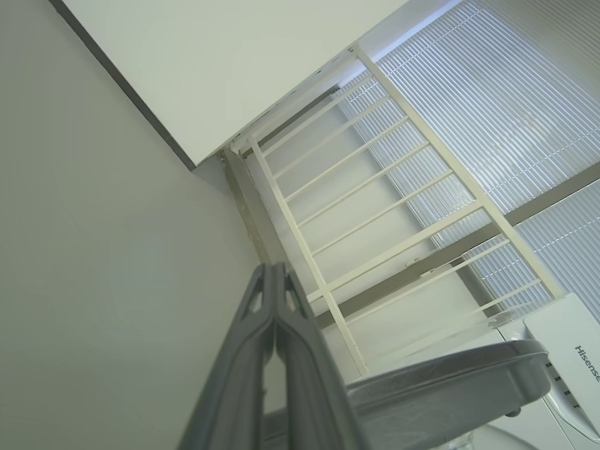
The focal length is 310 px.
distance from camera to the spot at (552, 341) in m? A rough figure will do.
0.5m
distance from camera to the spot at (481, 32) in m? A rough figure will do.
1.3m
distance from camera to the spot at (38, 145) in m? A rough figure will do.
0.7m
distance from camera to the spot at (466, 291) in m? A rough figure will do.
1.2m
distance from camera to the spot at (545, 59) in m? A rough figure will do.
1.2m
